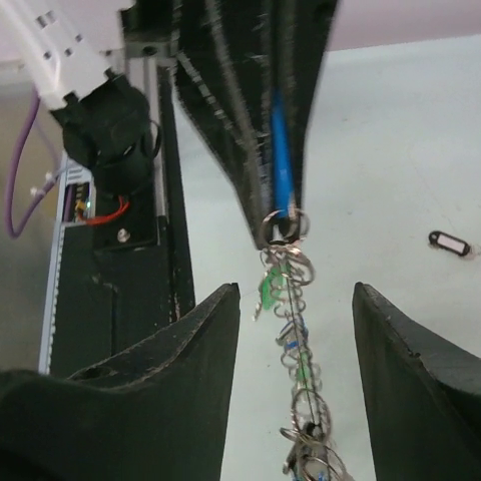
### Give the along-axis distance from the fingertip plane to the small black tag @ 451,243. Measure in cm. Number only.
23.5

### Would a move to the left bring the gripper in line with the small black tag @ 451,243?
No.

